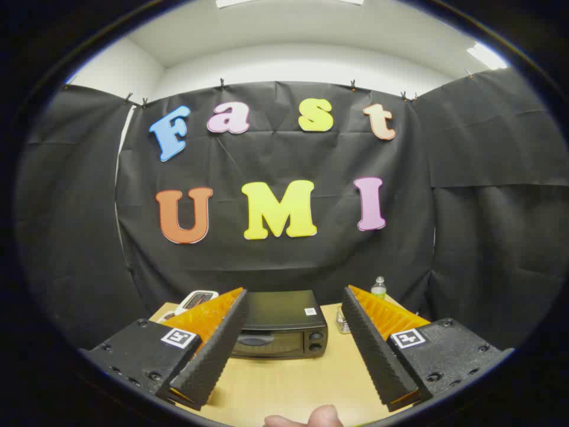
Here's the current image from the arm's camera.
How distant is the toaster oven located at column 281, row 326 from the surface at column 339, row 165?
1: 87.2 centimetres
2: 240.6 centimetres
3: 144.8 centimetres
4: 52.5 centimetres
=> 1
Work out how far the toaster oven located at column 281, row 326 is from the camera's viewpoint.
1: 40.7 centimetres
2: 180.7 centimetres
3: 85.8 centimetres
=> 1
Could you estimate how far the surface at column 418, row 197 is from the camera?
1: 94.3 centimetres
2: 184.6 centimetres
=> 1
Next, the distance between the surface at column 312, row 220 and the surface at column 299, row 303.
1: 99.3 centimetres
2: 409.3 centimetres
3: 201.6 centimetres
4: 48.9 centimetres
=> 4
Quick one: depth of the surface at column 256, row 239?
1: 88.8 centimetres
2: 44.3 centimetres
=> 1
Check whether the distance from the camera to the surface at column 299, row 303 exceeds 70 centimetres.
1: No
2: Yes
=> 1
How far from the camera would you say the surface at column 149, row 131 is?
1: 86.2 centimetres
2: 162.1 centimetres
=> 1
